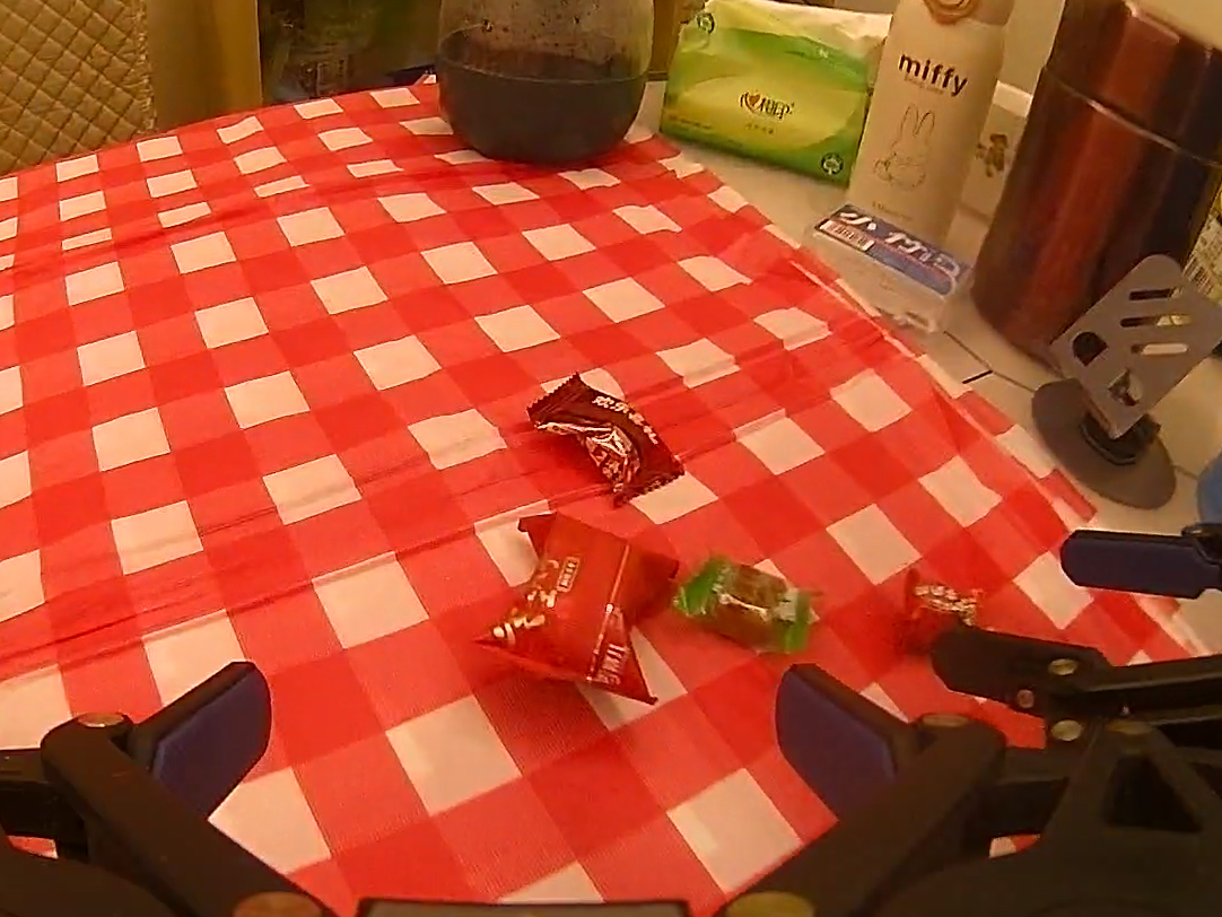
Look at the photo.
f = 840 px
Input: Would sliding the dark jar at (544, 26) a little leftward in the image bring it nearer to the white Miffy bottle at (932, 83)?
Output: no
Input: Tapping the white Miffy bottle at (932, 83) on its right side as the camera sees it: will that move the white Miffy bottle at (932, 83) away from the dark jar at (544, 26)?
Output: no
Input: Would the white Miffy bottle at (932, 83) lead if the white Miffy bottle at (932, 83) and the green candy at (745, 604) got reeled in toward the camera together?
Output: no
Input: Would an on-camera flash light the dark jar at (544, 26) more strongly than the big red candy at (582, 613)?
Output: no
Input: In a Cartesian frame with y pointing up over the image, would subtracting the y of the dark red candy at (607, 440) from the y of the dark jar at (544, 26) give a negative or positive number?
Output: positive
